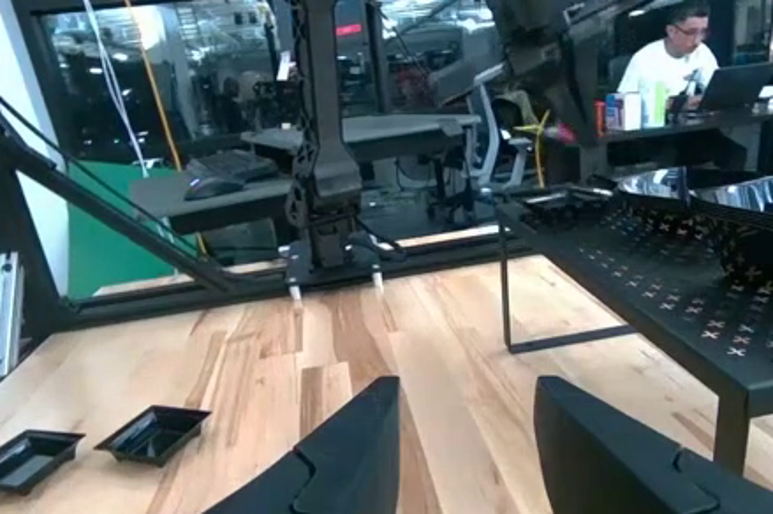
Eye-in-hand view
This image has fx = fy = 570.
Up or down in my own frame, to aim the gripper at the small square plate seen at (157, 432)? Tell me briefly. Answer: Move the gripper down.
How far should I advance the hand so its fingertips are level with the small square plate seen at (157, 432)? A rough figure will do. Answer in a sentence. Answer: Moving straight along its axis, the tool tip reaches the level of the small square plate seen at (157, 432) after 0.29m.
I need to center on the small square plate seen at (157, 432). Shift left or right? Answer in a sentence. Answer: Relative to my fingers, the small square plate seen at (157, 432) is on my left.
